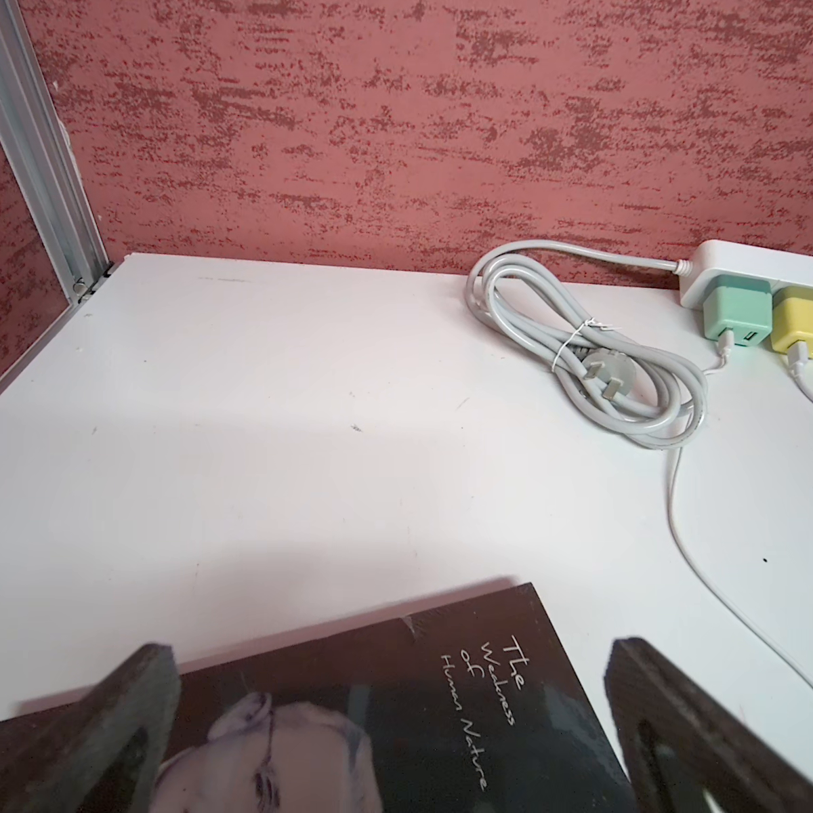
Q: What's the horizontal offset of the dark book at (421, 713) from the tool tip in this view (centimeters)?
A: 1.1 cm right
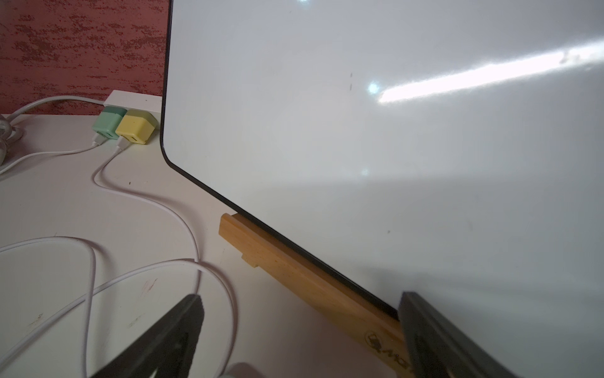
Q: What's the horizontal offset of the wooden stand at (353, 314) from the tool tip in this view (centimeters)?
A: 3.2 cm right
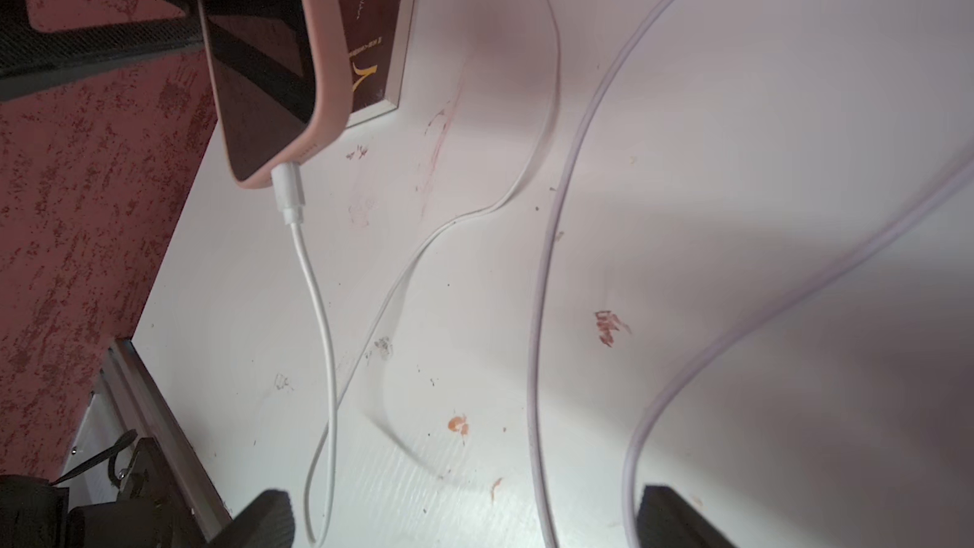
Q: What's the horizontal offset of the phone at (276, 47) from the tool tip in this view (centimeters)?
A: 5.6 cm left
